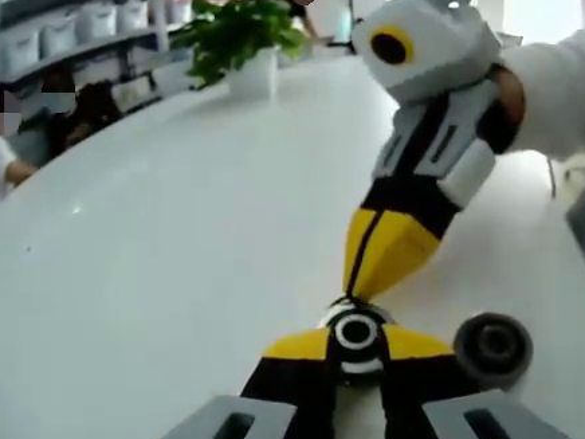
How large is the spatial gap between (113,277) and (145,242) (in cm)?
4.7

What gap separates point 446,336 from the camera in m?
0.126

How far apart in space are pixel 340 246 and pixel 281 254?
42mm

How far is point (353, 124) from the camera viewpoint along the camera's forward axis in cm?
41.7

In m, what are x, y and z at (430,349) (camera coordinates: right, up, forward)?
(0.044, -0.046, 0.082)

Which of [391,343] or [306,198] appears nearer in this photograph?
[391,343]

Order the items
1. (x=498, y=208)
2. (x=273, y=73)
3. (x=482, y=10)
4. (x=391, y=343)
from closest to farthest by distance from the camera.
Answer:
(x=391, y=343) → (x=498, y=208) → (x=273, y=73) → (x=482, y=10)

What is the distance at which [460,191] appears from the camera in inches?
4.35

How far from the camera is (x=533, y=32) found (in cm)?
256.3

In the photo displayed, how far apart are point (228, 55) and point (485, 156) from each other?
2.151 feet

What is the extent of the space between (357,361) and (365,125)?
1.209 ft

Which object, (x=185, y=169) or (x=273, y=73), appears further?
(x=273, y=73)

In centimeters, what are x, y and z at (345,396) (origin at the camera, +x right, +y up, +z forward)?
(2.0, -8.3, 11.4)

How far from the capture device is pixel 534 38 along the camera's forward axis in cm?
259.7

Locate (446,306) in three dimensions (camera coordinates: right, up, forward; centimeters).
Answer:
(8.5, -5.2, 14.0)

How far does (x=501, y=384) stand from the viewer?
0.273 ft

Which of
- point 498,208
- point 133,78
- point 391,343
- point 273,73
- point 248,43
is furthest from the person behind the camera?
point 133,78

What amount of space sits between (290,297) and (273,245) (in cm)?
5.3

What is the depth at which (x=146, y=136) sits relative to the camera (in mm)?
578

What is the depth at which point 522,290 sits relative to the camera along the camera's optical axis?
131mm

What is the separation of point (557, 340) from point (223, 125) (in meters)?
0.561

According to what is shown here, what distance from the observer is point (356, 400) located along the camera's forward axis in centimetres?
11.1

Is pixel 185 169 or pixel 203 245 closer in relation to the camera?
pixel 203 245
